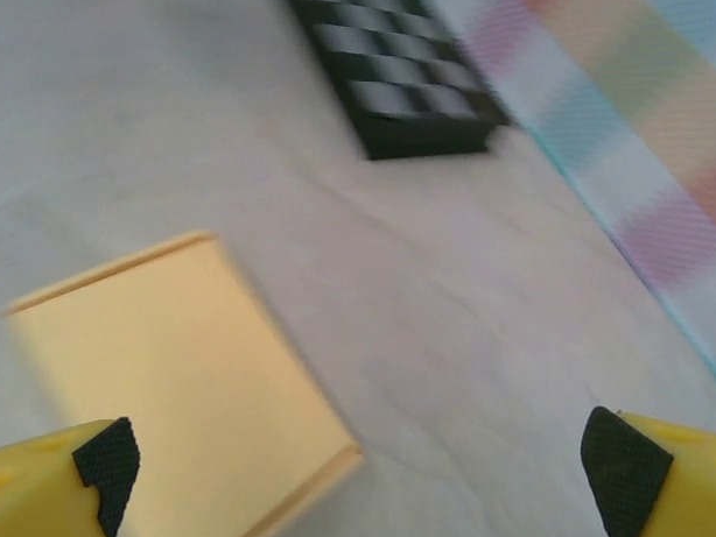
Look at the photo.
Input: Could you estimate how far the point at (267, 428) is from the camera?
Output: 230 millimeters
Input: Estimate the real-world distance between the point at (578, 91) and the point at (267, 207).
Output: 422 millimeters
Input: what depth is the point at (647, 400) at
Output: 407 millimeters
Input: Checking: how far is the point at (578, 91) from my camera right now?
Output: 547 millimeters
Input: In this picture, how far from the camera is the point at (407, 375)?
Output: 321 millimeters
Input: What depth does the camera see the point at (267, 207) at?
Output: 350 millimeters
